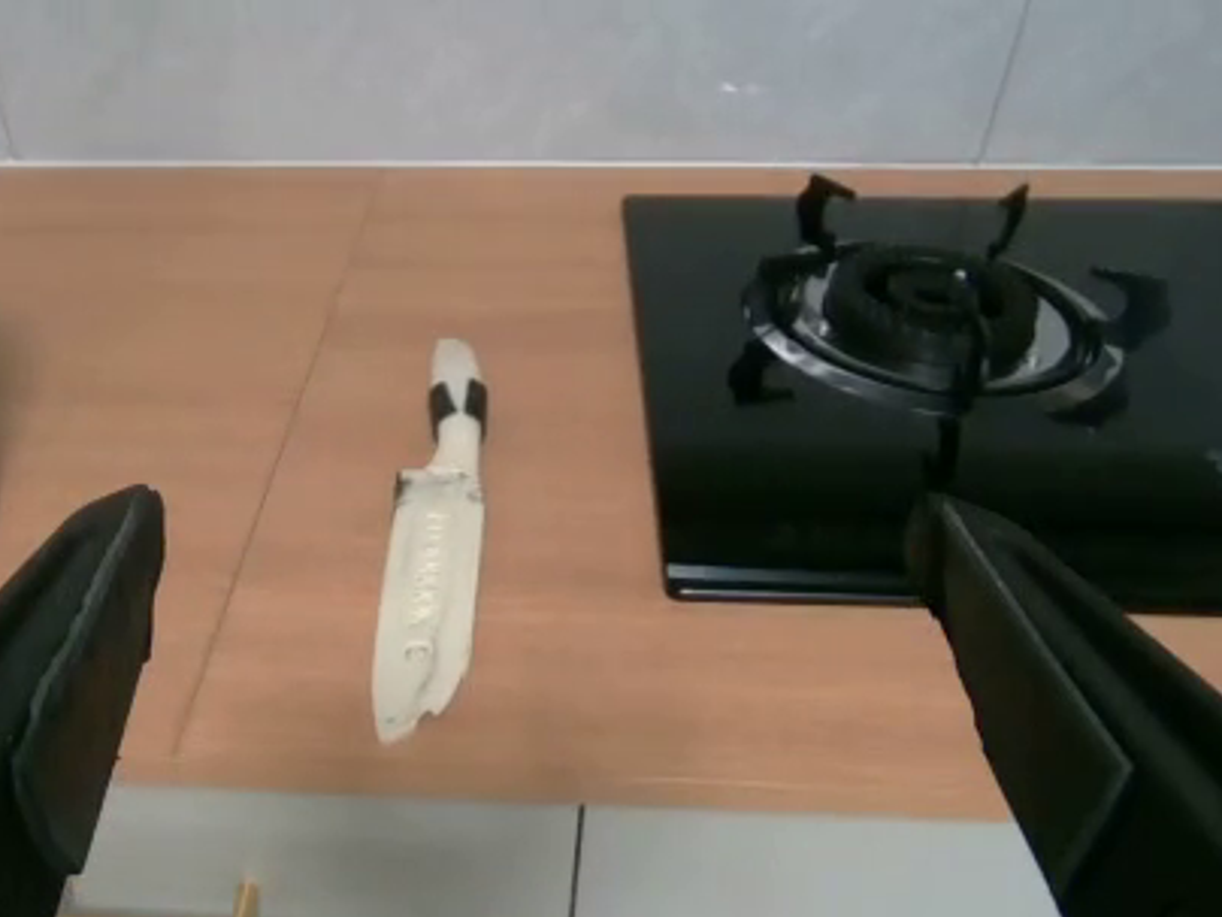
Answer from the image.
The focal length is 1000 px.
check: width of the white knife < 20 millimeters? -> no
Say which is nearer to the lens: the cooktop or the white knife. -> I'd say the white knife.
